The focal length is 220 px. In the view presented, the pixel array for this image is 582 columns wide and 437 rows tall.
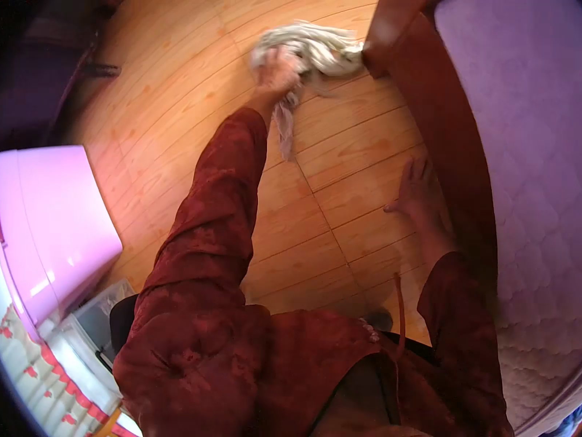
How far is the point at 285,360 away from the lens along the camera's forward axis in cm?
19.9

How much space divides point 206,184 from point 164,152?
0.452 m

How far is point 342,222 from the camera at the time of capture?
0.528 m

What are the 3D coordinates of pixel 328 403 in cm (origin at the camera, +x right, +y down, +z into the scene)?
(2.7, 15.8, 14.0)

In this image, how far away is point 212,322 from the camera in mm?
127

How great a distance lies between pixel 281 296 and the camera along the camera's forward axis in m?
0.593

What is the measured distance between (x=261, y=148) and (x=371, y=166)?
308 mm

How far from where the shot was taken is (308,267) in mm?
565

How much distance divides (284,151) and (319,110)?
0.403 feet

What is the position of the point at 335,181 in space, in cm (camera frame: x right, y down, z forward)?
(10.3, -8.7, 51.2)

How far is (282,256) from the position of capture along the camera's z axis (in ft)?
1.898

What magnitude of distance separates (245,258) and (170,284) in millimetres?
85

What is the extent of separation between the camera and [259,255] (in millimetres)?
593

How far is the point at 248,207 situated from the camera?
0.831ft

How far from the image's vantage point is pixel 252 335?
0.506ft

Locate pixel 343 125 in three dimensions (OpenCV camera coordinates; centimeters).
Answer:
(11.8, -21.7, 47.5)
